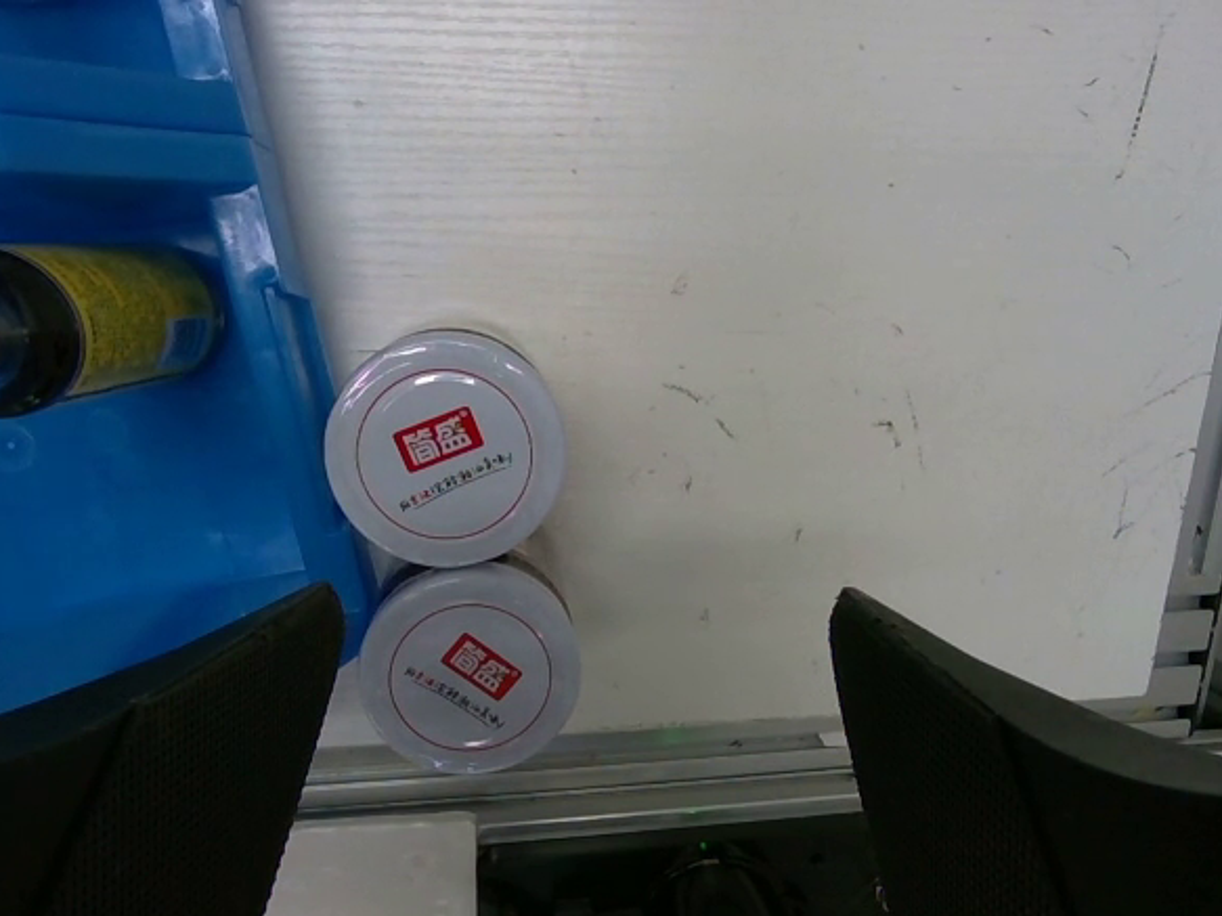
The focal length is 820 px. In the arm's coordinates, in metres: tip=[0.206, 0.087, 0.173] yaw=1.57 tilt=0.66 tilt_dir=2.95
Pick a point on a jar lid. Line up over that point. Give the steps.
Jar lid: pixel (443, 434)
Spot straight below the gripper: (556, 513)
Gap right in the picture ~ -0.029 m
Gap up in the picture ~ 0.022 m
Picture right, in the arm's axes = (cos(yaw), sin(yaw)) = (cos(1.57), sin(1.57)) = (0.001, 1.000)
Picture up, in the arm's axes = (-sin(yaw), cos(yaw)) = (-1.000, 0.001)
Move = gap right * picture right + gap up * picture up = -0.029 * (0.001, 1.000) + 0.022 * (-1.000, 0.001) = (-0.022, -0.029) m
New position = tip + move = (0.206, 0.087) + (-0.022, -0.029) = (0.184, 0.058) m
Length of the move = sqrt((-0.022)**2 + (-0.029)**2) = 0.036 m
Lined up already (within 0.02 m)? 0.036 >= 0.02, so no
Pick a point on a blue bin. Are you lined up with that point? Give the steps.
Blue bin: pixel (122, 522)
Spot straight below the gripper: (556, 513)
Gap right in the picture ~ -0.149 m
Gap up in the picture ~ -0.020 m
Picture right, in the arm's axes = (cos(yaw), sin(yaw)) = (cos(1.57), sin(1.57)) = (0.001, 1.000)
Picture up, in the arm's axes = (-sin(yaw), cos(yaw)) = (-1.000, 0.001)
Move = gap right * picture right + gap up * picture up = -0.149 * (0.001, 1.000) + (-0.020) * (-1.000, 0.001) = (0.020, -0.149) m
New position = tip + move = (0.206, 0.087) + (0.020, -0.149) = (0.226, -0.062) m
Length of the move = sqrt(0.020**2 + (-0.149)**2) = 0.150 m
Lined up (within 0.02 m)? 0.150 >= 0.02, so no
